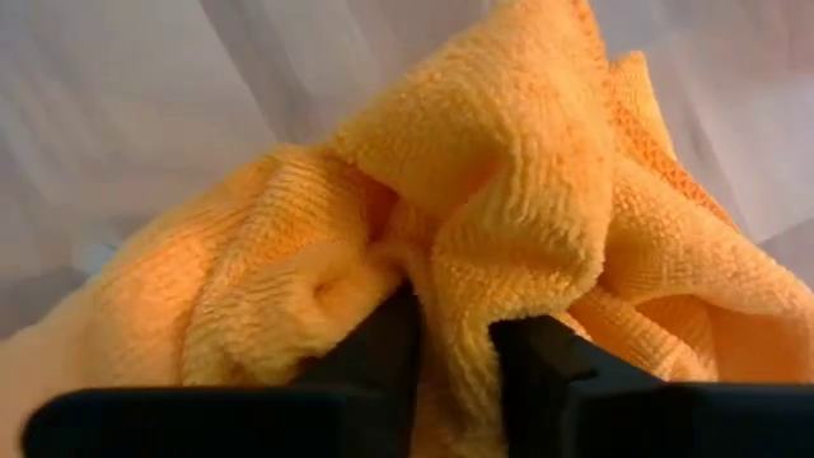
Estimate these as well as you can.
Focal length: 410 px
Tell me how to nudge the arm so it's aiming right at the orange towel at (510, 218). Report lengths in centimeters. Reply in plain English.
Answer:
0.7 cm right and 3.2 cm up.
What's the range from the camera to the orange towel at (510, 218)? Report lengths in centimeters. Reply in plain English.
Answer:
It's 7.4 cm away.
